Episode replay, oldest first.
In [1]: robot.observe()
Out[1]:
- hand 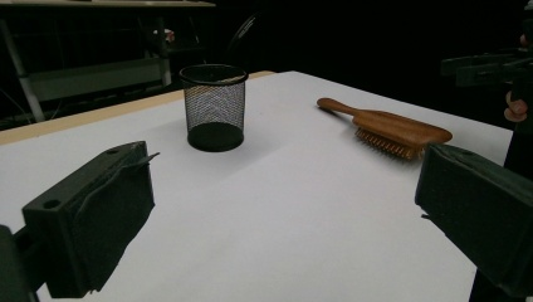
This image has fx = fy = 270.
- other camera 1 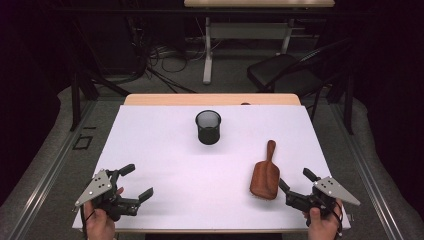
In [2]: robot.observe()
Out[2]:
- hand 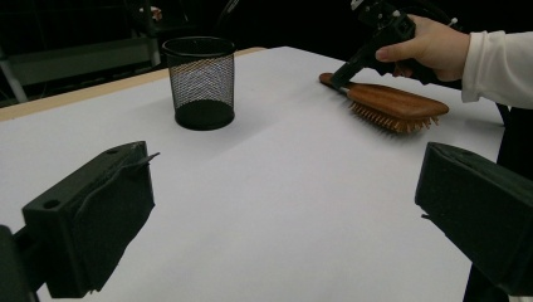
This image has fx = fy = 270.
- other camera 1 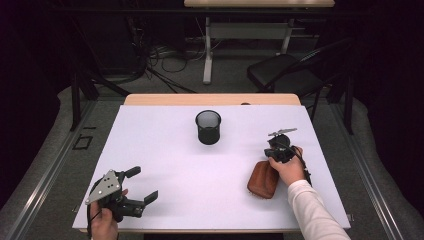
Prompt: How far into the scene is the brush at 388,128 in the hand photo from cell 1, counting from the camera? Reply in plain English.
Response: 0.391 meters or so.

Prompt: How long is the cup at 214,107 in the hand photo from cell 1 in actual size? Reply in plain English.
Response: That's around 0.126 meters.

